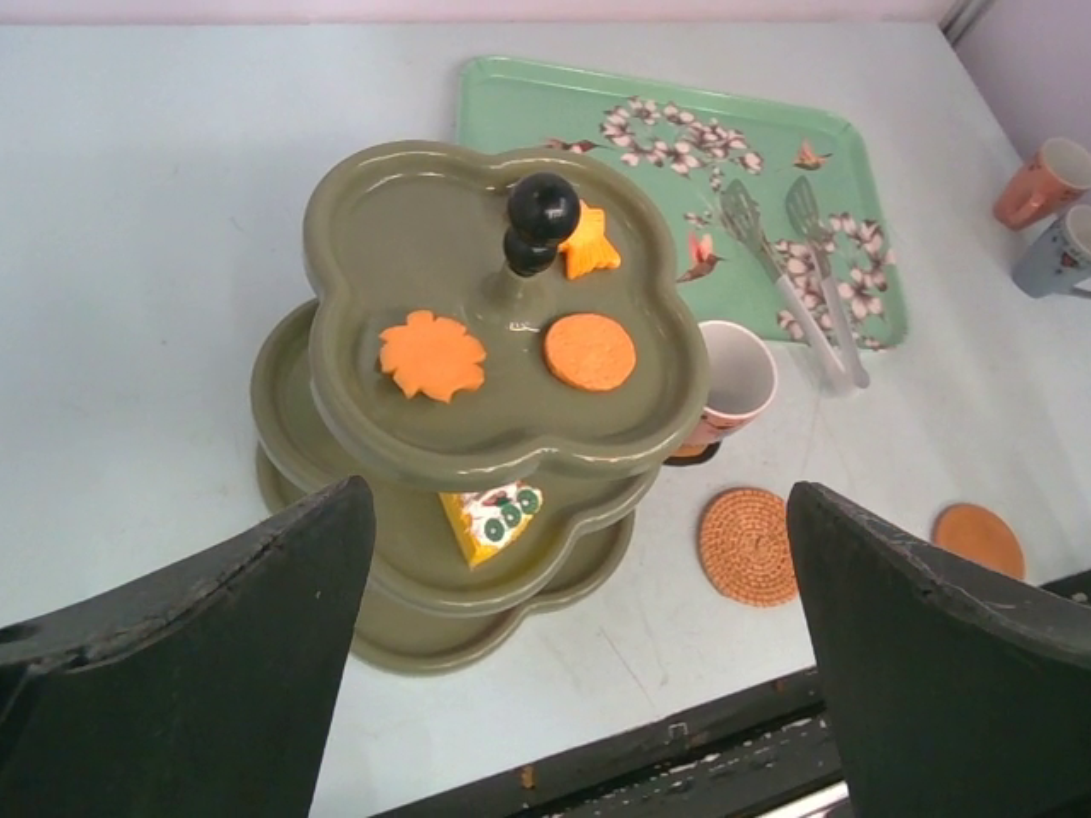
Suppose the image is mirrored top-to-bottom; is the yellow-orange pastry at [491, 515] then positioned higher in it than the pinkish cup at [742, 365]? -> yes
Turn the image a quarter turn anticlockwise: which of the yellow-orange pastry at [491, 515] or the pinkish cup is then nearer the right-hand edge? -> the yellow-orange pastry
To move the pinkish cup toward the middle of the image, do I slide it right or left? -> left
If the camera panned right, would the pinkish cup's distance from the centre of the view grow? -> no
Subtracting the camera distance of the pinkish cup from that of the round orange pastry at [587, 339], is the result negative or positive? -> negative
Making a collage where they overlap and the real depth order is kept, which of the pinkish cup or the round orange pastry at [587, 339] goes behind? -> the pinkish cup
